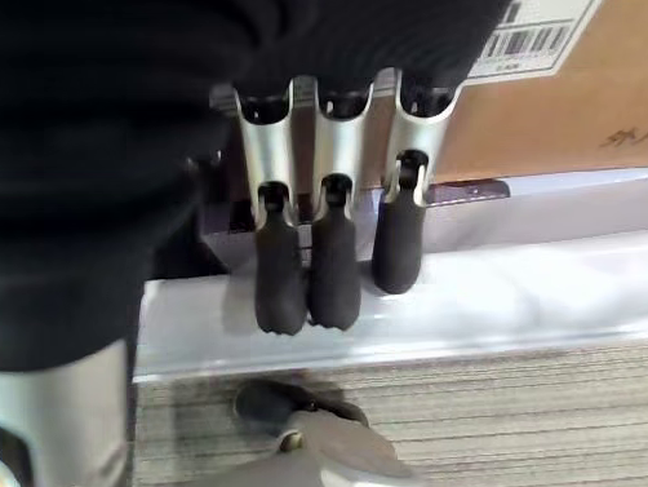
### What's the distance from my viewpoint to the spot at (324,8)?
7.1 cm

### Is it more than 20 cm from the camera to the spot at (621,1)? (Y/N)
N

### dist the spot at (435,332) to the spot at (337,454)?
19.3 cm

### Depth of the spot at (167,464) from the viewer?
58.0 cm

